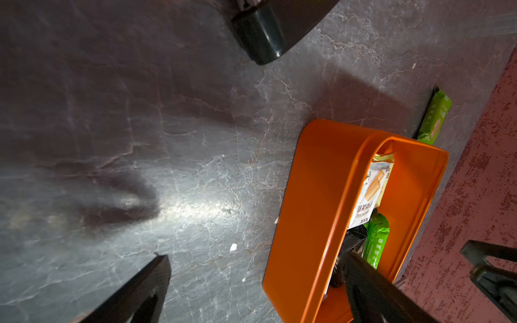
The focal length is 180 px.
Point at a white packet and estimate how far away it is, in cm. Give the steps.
Position in the image: (379, 167)
Edges: (358, 225), (382, 161)
Apparent size = √((382 − 358)² + (225 − 161)²) = 68 px
Real size ≈ 7.0 cm
Depth = focal length × real size / apparent size = 180 × 7.0 / 68 = 18.5 cm
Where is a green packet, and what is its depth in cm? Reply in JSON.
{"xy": [440, 103], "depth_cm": 26.9}
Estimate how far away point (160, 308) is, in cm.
8.7
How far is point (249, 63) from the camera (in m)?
0.116
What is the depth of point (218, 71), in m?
0.108
